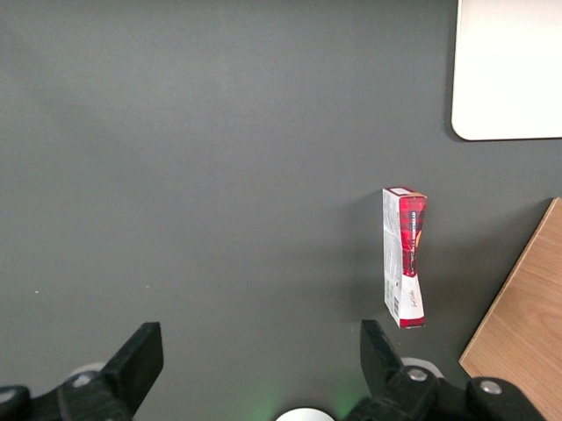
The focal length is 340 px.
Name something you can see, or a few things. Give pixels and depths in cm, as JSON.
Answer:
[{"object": "wooden drawer cabinet", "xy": [522, 325], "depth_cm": 54.6}, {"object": "tray", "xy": [509, 79], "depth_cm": 55.5}]

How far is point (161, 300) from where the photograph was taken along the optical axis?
0.634 m

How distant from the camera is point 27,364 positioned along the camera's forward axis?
25.94 inches

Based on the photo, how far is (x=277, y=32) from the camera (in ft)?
1.788

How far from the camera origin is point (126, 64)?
1.801 ft

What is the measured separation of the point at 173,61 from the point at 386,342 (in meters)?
0.562

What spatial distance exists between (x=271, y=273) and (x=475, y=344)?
39.8cm

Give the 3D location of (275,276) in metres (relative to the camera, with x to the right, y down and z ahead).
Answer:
(-0.015, 0.113, 0.624)

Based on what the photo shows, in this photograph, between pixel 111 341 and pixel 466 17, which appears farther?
pixel 111 341

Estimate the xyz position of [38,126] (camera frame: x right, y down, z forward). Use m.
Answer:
(-0.411, -0.148, 0.567)

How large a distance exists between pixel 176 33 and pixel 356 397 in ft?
2.413

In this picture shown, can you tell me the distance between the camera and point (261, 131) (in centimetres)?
57.3

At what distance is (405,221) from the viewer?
495mm

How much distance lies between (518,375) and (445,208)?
280mm

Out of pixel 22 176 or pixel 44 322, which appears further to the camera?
pixel 44 322

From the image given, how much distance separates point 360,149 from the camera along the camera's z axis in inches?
22.77

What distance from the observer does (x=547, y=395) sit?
46.9 cm

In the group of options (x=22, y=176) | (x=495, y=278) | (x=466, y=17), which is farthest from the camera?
(x=495, y=278)
